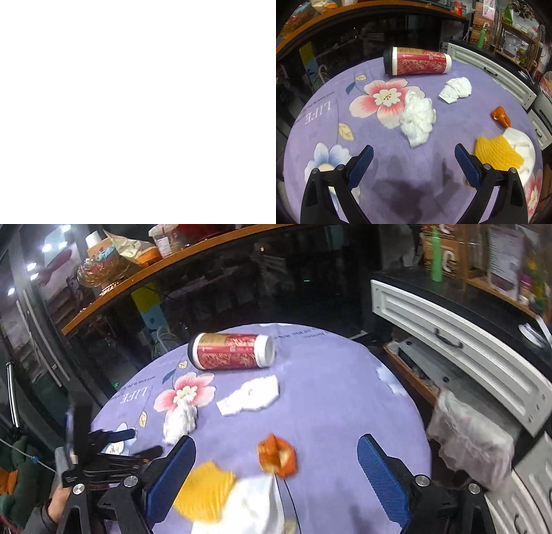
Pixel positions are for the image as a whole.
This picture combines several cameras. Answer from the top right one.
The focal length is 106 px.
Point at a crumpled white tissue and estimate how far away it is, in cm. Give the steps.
Pixel: (418, 119)
Opposite edges: (411, 147), (423, 98)
Size in pixels = sqrt((423 - 411)**2 + (147 - 98)**2) = 50 px
Physical size ~ 7.8 cm
Depth = focal length * physical size / size in pixels = 106 * 7.8 / 50 = 16.5 cm
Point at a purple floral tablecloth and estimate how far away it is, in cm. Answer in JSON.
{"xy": [448, 124], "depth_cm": 18.1}
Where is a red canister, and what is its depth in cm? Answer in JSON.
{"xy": [417, 61], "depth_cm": 23.7}
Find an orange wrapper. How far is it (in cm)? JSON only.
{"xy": [501, 117], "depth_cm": 16.7}
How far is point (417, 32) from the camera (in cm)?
112.5
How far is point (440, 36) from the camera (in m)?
1.008
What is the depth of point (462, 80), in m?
0.241
